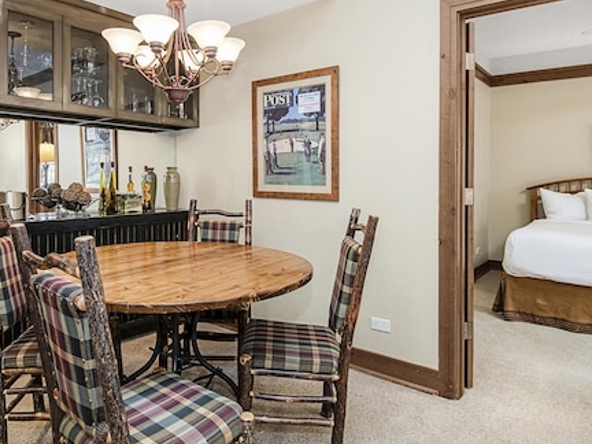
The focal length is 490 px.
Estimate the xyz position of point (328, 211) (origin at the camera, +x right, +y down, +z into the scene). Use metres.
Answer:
(0.21, -0.07, 3.44)

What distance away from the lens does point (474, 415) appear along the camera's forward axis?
2.66 metres

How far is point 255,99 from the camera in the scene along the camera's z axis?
3.77m

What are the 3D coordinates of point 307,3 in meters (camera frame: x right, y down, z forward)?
(0.07, -1.51, 3.46)

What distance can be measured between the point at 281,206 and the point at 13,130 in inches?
82.7

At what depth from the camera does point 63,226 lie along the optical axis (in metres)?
3.17

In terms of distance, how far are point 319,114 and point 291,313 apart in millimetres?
1479

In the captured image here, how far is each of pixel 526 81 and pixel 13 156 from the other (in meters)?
6.28

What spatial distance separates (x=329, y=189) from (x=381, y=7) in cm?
117

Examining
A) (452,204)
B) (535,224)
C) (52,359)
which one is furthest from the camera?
(535,224)

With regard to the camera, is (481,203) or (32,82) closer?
(32,82)

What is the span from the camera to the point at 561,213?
6.15m

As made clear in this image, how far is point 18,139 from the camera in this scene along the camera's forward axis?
353 cm

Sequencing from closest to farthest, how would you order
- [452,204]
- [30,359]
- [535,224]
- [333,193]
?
[30,359]
[452,204]
[333,193]
[535,224]

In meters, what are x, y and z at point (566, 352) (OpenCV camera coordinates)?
(1.95, 0.96, 3.74)

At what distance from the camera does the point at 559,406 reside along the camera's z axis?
283 cm

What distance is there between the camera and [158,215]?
392 centimetres

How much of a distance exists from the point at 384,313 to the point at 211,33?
197cm

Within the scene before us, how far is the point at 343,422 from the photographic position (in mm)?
2032

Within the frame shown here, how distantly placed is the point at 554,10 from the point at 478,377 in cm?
346

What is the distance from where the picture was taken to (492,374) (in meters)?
3.27

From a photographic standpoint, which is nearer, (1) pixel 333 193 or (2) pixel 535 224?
(1) pixel 333 193

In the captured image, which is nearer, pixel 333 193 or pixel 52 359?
pixel 52 359
